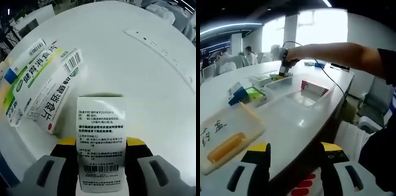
Query: Depth to the box at (x=101, y=143), please. Use centimeters.
Result: Approx. 7.8 centimeters
Query: Compare the depth of point (x=131, y=64) and point (x=146, y=42); which is closer to the camera?
Result: Point (x=131, y=64)
Query: Next, the distance between the box at (x=101, y=143) and point (x=146, y=42). Use centimeters.
Result: Approx. 27.6 centimeters
Query: Which one is farther, camera-wise: point (x=68, y=124) or point (x=147, y=45)?
Result: Point (x=147, y=45)
Query: Point (x=147, y=45) from point (x=155, y=50), distance? Use centimeters.
Result: Approx. 2.8 centimeters
Query: What is the distance between the camera and point (x=51, y=109)? Use centimeters.
Result: Approx. 10.9 centimeters
Query: Point (x=36, y=147) nearer to the lens than point (x=155, y=50)? Answer yes or no.
Result: Yes
